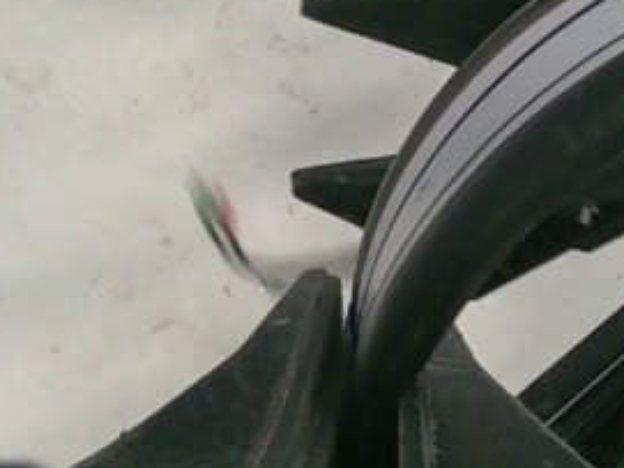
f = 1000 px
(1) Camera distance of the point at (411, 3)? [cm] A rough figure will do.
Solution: 36 centimeters
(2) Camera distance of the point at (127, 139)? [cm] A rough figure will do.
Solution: 55 centimeters
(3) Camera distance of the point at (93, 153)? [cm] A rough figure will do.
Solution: 54 centimeters
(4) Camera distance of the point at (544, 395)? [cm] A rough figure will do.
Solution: 65 centimeters
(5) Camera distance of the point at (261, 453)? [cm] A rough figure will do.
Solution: 8 centimeters
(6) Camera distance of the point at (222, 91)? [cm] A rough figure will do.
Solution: 58 centimeters
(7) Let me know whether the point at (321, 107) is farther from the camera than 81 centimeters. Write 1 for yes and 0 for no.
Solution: 0
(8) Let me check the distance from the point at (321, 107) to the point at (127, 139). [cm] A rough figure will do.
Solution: 12 centimeters
